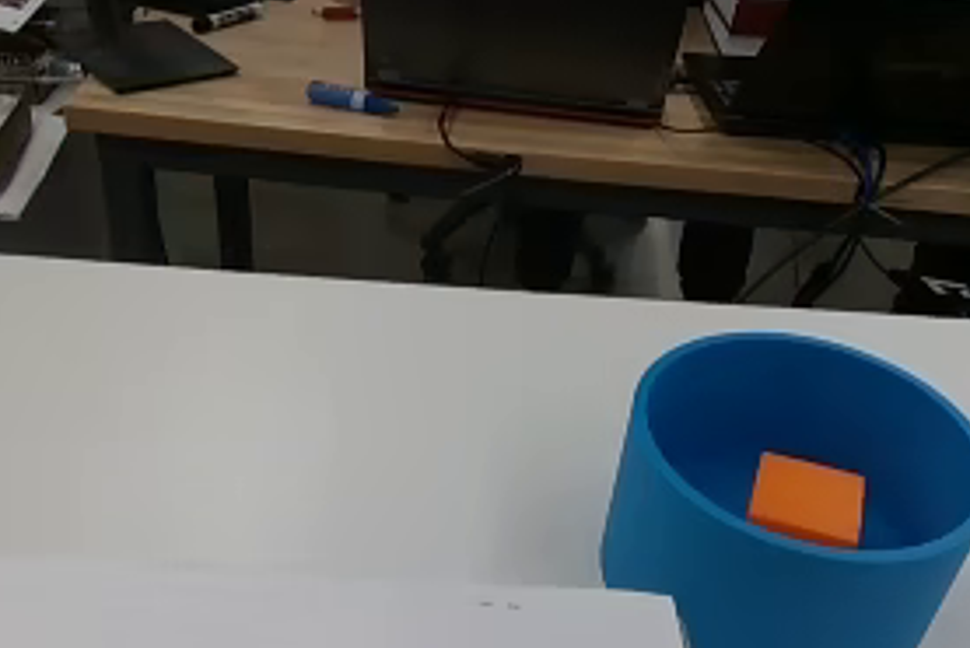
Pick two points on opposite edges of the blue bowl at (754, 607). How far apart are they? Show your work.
True size ≈ 15.4 cm
Edge pixels: (628, 431), (939, 601)
Apparent size = √((939 - 628)² + (601 - 431)²) = 354 px
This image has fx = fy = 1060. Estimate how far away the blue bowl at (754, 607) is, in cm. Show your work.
Distance = focal length × true size / apparent size = 1060 × 15.4 / 354 = 46.1 cm
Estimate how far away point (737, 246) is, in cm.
228.5
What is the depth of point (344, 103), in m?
1.29
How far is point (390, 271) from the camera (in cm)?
255.9
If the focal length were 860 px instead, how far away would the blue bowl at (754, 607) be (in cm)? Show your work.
Distance = focal length × true size / apparent size = 860 × 15.4 / 354 = 37.4 cm
